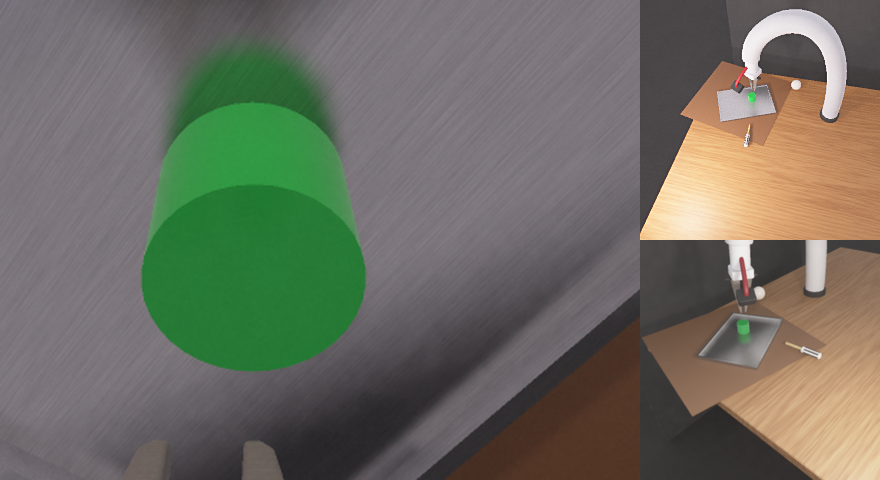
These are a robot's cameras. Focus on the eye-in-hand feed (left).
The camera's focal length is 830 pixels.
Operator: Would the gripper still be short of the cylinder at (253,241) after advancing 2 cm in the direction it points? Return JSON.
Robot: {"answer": true}
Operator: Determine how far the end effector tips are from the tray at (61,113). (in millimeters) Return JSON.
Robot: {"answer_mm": 77}
